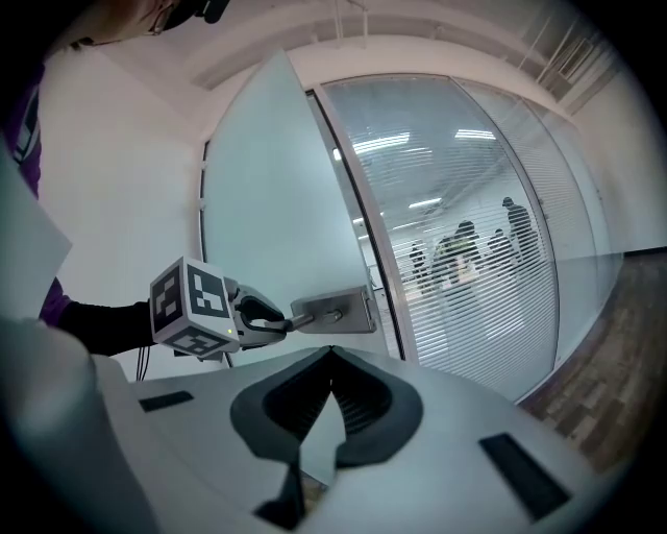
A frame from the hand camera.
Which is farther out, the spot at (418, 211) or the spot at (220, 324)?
The spot at (418, 211)
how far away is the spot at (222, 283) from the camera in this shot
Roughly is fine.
157mm
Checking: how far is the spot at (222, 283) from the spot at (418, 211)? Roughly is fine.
702mm
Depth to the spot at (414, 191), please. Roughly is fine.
600mm
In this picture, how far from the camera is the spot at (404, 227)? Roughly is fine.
599mm
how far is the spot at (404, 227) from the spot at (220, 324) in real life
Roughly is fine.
657mm
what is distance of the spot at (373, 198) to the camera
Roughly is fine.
619mm
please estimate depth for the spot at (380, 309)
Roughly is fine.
616mm
